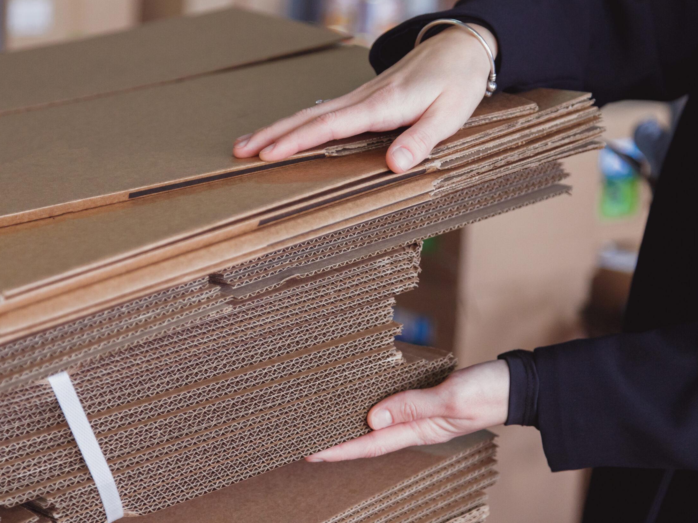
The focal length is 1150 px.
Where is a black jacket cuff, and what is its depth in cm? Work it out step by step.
Pixel: (522, 388)
Endpoints: (519, 349), (525, 426)
Size in pixels = √((525 - 519)² + (426 - 349)²) = 77 px
Actual size ≈ 5.1 cm
Depth = focal length × actual size / size in pixels = 1150 × 5.1 / 77 = 76.2 cm
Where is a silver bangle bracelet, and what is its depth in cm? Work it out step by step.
Pixel: (475, 34)
Endpoints: (434, 20), (495, 73)
Size in pixels = √((495 - 434)² + (73 - 20)²) = 81 px
Actual size ≈ 5.6 cm
Depth = focal length × actual size / size in pixels = 1150 × 5.6 / 81 = 79.5 cm
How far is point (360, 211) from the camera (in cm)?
69.6
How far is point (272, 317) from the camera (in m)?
0.710
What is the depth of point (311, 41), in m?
1.007
